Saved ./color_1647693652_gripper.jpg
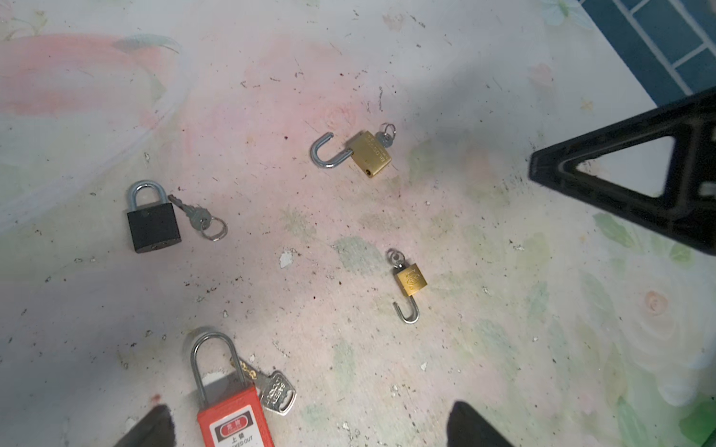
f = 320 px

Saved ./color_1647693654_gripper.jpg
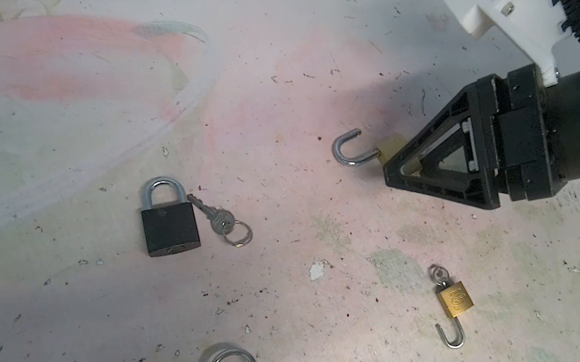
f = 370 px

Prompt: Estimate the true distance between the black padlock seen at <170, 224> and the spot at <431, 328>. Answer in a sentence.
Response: A string stretched from the black padlock seen at <170, 224> to the spot at <431, 328> would measure 7.7 in.

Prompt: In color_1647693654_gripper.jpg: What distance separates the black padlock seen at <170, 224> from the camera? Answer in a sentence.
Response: The scene depth at the black padlock seen at <170, 224> is 9.8 in.

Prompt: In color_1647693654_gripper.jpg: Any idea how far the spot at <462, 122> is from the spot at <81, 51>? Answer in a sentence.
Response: The spot at <462, 122> and the spot at <81, 51> sit about 11.2 in from each other.

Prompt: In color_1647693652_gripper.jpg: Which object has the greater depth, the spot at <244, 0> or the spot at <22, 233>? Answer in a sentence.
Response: Of the spot at <244, 0> and the spot at <22, 233>, the more remote from the camera is the spot at <244, 0>.

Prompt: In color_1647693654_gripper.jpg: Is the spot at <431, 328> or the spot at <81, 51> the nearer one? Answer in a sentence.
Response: The spot at <431, 328> and the spot at <81, 51> differ in depth, and the closer of them is the spot at <431, 328>.

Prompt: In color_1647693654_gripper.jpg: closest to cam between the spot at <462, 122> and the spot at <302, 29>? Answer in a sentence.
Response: Out of the spot at <462, 122> and the spot at <302, 29>, closest to the camera is the spot at <462, 122>.

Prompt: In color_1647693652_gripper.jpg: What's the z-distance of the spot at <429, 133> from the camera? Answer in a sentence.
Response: The distance between the lens and the spot at <429, 133> is 13.8 in.

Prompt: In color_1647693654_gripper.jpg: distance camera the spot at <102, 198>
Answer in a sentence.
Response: The spot at <102, 198> appears at a camera distance of 10.5 in.

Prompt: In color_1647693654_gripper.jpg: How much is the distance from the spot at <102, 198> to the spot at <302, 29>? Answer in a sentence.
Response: Going straight from the spot at <102, 198> to the spot at <302, 29> covers 8.6 in.

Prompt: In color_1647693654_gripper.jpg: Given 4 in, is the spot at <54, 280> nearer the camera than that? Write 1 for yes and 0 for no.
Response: 0

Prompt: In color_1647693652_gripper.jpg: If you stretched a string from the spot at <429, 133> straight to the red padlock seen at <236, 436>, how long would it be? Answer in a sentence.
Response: The Euclidean distance from the spot at <429, 133> to the red padlock seen at <236, 436> measures 11.9 in.

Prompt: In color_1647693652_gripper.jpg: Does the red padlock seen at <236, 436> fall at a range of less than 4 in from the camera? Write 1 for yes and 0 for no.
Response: 0

